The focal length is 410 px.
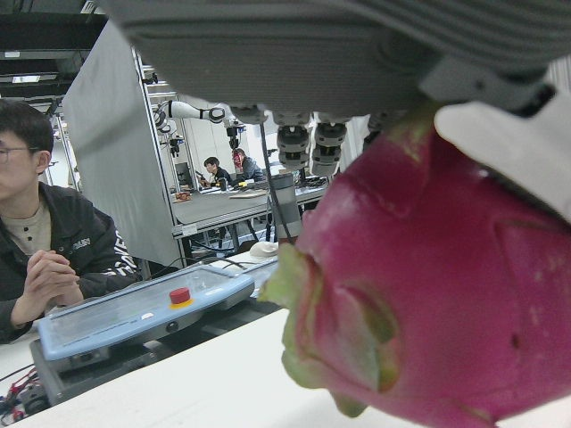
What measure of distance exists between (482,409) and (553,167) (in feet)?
0.172

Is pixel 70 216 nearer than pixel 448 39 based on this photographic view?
No

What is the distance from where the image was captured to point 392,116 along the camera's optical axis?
3.93 inches

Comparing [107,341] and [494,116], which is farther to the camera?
[107,341]

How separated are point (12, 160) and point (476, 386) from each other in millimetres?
1093

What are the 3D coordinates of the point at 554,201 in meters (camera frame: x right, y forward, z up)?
(0.050, 0.077, 0.002)

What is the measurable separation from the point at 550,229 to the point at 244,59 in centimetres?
7.1

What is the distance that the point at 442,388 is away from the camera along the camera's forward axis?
3.49 inches

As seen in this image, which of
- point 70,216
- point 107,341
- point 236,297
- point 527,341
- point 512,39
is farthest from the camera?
point 70,216

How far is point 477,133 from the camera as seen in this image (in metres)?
0.079

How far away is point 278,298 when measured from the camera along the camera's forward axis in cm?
11.0

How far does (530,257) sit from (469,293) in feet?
0.046

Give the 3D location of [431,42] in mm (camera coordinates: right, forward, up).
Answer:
(23, 66, 27)

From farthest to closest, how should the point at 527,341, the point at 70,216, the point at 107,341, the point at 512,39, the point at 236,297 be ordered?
the point at 70,216, the point at 236,297, the point at 107,341, the point at 527,341, the point at 512,39

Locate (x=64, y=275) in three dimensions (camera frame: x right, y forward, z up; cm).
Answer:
(-47.5, 88.0, -13.4)

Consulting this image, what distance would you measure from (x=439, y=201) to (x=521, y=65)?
31 millimetres

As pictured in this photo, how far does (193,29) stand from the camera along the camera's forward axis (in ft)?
0.248

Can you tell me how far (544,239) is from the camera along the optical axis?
0.083 meters

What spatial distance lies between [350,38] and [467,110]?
0.026 m

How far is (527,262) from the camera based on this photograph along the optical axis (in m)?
0.083

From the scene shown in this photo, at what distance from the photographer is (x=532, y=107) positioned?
0.244 feet

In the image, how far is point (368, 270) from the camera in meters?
0.092
